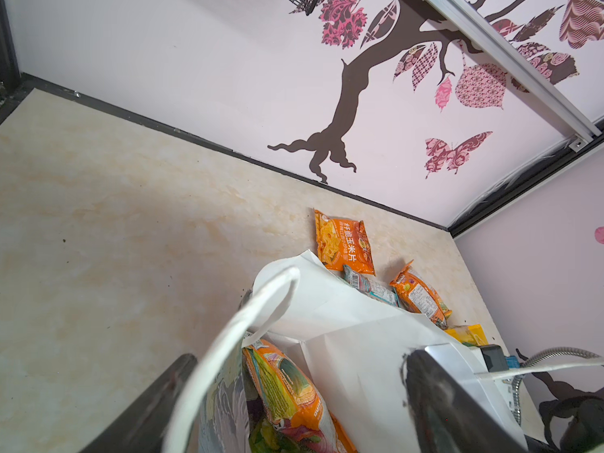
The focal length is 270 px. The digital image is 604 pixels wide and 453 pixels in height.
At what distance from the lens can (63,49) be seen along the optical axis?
1.432 feet

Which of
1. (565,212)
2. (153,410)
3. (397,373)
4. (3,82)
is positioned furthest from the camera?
(565,212)

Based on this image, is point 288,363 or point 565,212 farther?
point 565,212

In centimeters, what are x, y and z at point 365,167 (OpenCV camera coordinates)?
(17.4, -15.3, 73.4)

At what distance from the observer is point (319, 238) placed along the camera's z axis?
22.46 inches

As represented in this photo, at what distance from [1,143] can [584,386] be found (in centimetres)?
120.6

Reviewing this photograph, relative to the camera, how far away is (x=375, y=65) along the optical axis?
20.85 inches

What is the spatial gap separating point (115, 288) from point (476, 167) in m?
0.90

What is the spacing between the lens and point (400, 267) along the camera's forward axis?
2.239 ft

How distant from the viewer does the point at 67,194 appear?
15.00 inches

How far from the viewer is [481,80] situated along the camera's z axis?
1.893ft

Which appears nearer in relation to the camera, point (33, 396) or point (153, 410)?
point (153, 410)

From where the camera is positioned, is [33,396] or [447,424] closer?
[447,424]

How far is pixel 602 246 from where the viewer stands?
0.66 meters

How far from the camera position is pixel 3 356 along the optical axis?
0.28m

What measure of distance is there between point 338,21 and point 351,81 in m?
0.11

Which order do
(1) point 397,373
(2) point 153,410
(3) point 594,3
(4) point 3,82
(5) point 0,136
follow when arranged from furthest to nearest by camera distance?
1. (3) point 594,3
2. (4) point 3,82
3. (5) point 0,136
4. (1) point 397,373
5. (2) point 153,410

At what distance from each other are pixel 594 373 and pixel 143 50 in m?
1.14

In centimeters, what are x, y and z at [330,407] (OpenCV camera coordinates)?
(3.4, 20.0, 32.9)

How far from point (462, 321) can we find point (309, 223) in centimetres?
46.4

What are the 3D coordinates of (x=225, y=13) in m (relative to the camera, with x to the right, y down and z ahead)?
(-0.126, -0.327, 0.431)

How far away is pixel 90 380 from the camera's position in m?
0.30

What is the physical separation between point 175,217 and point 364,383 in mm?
358
